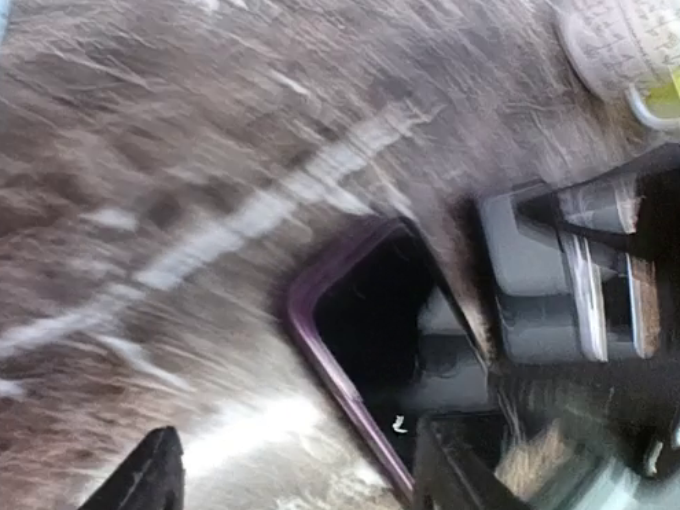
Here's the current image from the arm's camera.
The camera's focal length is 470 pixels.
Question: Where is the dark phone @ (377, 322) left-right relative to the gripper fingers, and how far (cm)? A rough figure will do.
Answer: 3 to the right

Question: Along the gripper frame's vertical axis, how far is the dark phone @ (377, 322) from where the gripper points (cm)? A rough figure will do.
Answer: 4 down

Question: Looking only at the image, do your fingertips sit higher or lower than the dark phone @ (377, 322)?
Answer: lower

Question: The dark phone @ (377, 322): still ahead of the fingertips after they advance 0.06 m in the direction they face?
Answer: yep

